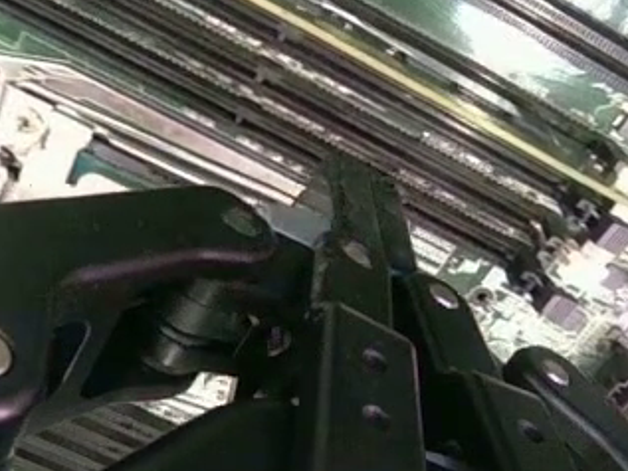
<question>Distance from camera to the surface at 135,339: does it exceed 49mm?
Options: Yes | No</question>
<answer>Yes</answer>
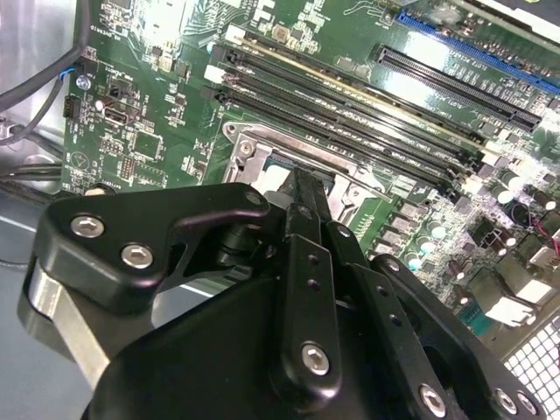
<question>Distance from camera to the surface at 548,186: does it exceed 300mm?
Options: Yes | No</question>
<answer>No</answer>
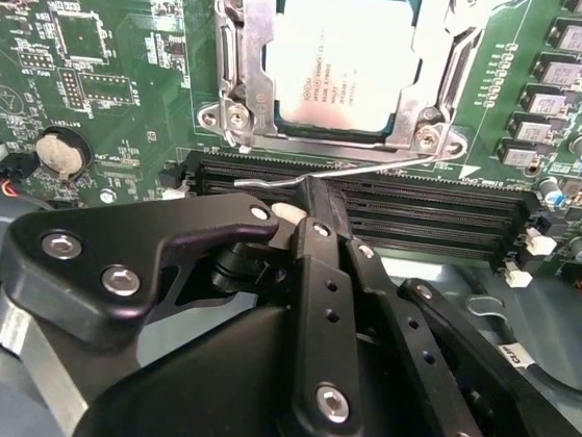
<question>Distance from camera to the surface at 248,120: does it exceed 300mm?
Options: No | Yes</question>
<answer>No</answer>
